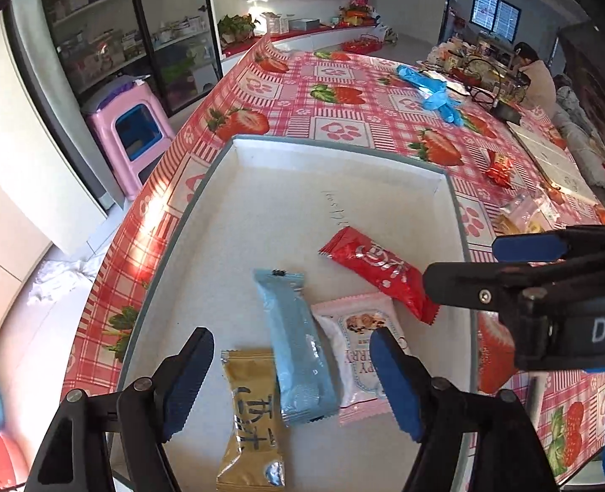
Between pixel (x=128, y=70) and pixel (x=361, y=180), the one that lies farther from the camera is pixel (x=128, y=70).
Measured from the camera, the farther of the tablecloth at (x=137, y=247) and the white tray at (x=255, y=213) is the white tray.
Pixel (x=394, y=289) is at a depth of 15.9 cm.
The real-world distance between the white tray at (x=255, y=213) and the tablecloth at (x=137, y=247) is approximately 9.9 cm.
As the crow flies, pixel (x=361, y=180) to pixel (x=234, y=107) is 19.5 cm.
